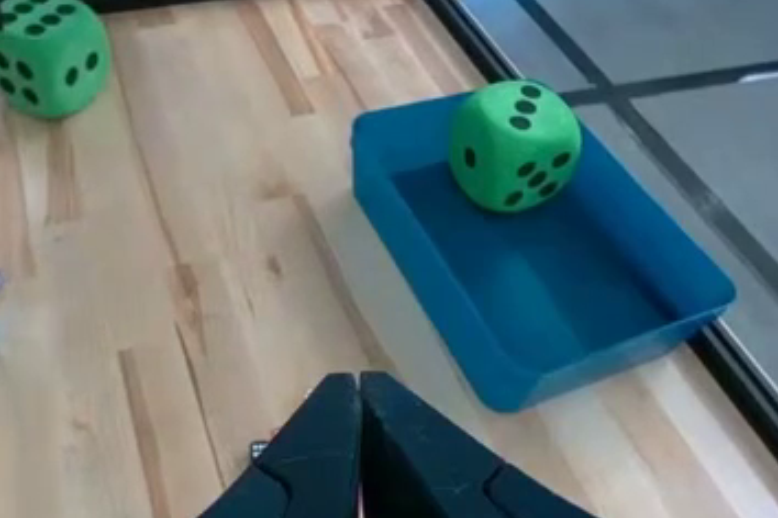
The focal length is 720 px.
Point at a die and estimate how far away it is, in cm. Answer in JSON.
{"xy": [515, 132], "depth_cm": 54.2}
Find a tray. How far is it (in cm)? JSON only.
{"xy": [563, 290], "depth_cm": 55.1}
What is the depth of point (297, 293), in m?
0.54
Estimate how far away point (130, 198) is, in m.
0.58
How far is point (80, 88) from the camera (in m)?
0.62
